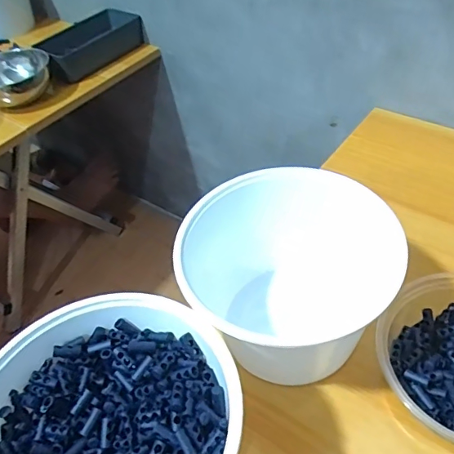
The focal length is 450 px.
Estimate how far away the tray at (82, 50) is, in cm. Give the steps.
Edges: (49, 67), (141, 18)
True size ≈ 18.5 cm
Size in pixels = sqrt((141 - 49)^2 + (67 - 18)^2) = 104 px
Distance = focal length * true size / size in pixels = 450 * 18.5 / 104 = 80.0 cm
